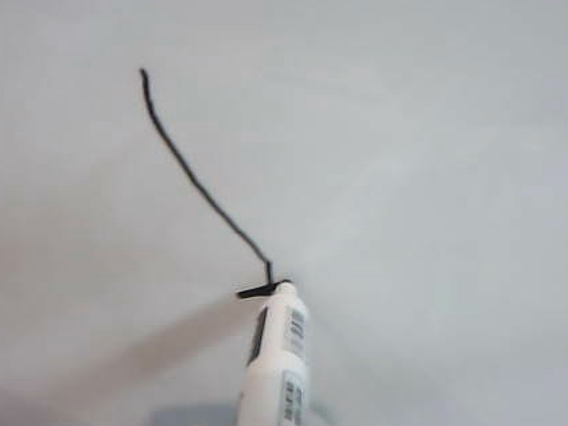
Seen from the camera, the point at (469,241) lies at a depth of 0.167 m.
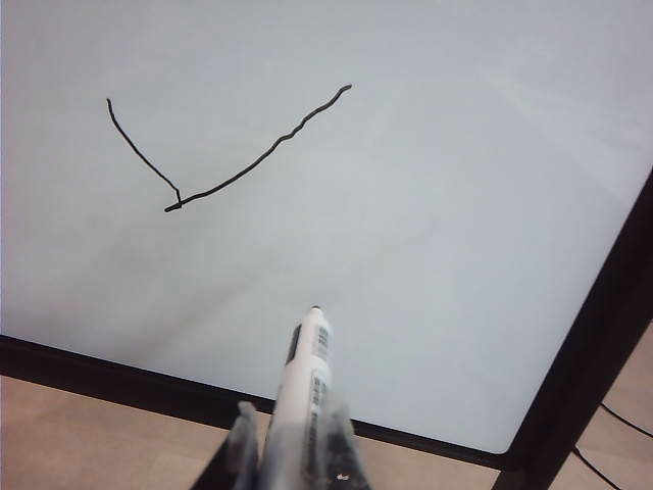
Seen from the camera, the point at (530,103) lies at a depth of 0.255 m.
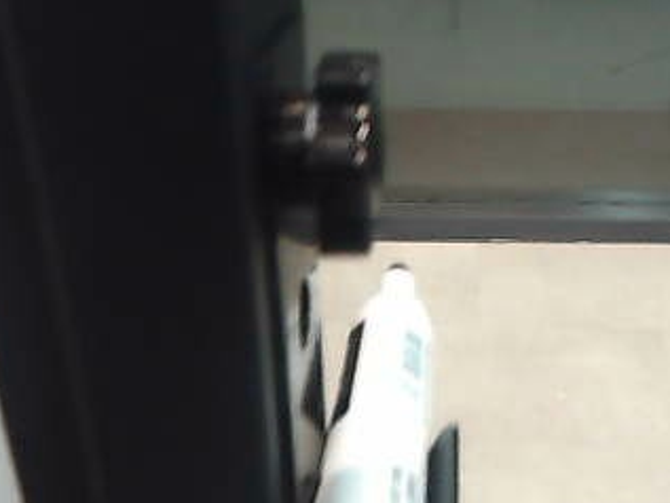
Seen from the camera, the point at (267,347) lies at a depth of 0.100 m.
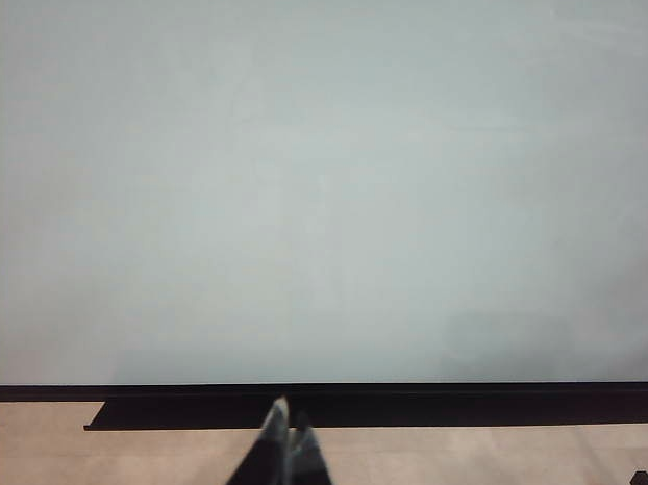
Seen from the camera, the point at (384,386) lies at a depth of 0.582 m.
